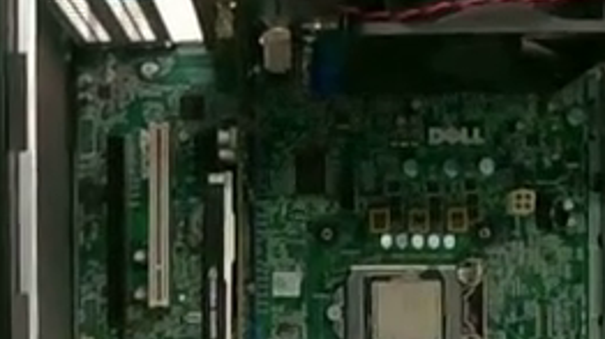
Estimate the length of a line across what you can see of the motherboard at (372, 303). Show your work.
Actual size ~ 24.2 cm
Opposite edges: (78, 301), (586, 305)
Size in pixels = sqrt((586 - 78)**2 + (305 - 301)**2) = 508 px
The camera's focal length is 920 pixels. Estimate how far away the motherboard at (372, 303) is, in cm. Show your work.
Distance = focal length * actual size / size in pixels = 920 * 24.2 / 508 = 43.8 cm
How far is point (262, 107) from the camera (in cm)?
43.5
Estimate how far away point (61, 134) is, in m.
0.417
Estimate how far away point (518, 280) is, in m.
0.434
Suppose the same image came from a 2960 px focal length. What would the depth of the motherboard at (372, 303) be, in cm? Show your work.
Distance = focal length * actual size / size in pixels = 2960 * 24.2 / 508 = 141.0 cm
